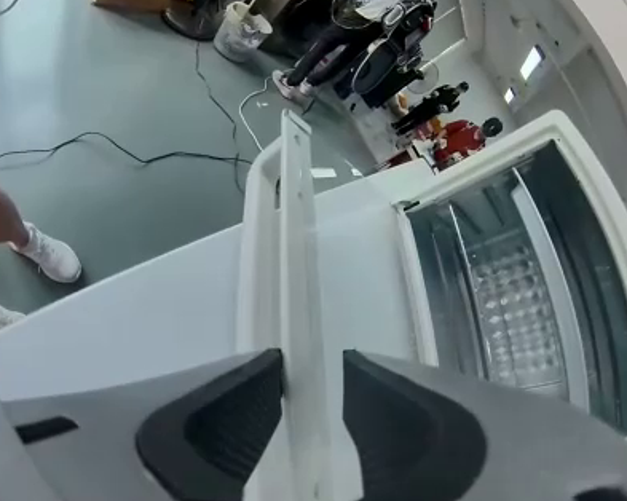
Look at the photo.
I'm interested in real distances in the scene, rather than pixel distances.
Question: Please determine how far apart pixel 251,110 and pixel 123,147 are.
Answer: 0.81 metres

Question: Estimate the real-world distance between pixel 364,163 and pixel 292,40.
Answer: 1.38 metres

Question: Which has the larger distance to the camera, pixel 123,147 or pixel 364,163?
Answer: Pixel 364,163

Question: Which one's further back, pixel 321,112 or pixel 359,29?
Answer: Pixel 321,112

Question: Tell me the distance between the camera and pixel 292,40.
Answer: 1.73 metres

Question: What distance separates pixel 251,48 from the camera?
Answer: 1.29 metres

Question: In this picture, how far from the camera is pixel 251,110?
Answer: 1.29 metres

